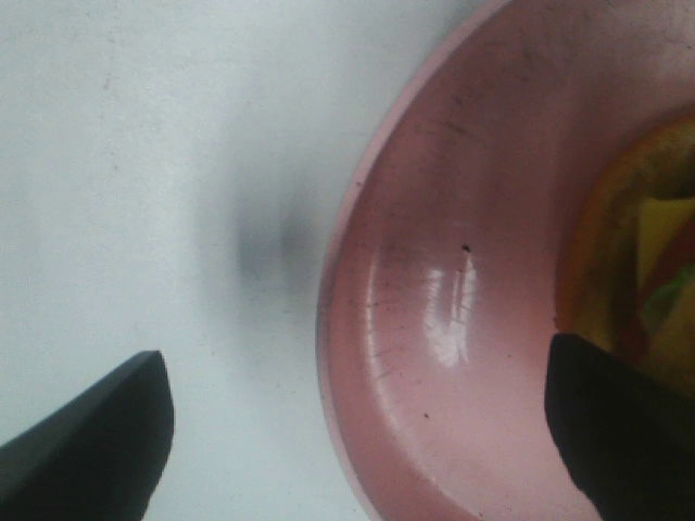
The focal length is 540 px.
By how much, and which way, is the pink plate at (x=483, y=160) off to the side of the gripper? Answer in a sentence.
Measured sideways from the fingers, the position of the pink plate at (x=483, y=160) is 3.6 cm to the right.
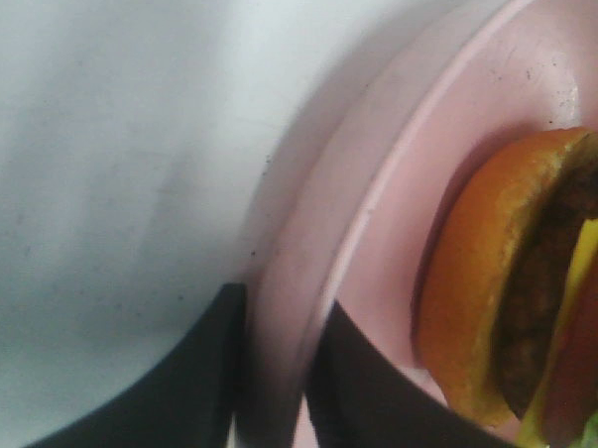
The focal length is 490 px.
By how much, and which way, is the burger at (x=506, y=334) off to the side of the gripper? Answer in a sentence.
Measured sideways from the fingers, the position of the burger at (x=506, y=334) is 6.1 cm to the right.
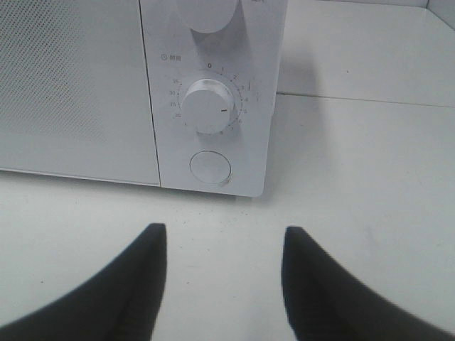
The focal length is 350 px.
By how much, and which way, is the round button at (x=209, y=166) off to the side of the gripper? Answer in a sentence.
Measured sideways from the fingers, the position of the round button at (x=209, y=166) is 1.2 cm to the left.
